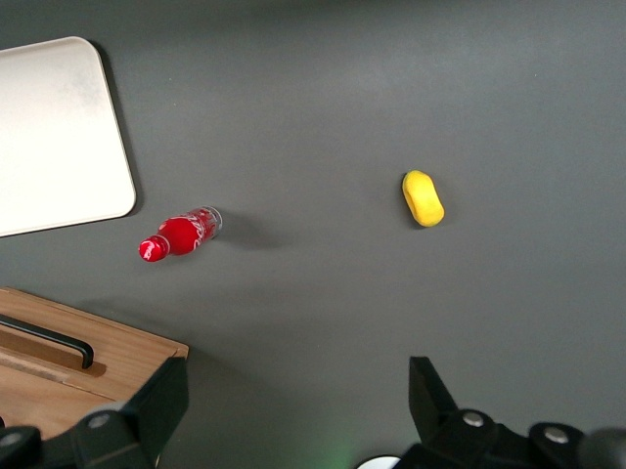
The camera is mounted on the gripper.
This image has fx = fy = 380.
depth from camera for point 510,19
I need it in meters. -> It's roughly 0.527m from the lens.
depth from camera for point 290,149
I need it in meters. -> It's roughly 0.574m from the lens.
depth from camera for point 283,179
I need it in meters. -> It's roughly 0.584m from the lens.
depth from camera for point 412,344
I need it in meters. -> It's roughly 0.633m from the lens.
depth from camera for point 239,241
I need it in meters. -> It's roughly 0.607m from the lens.
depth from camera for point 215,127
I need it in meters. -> It's roughly 0.571m from the lens.
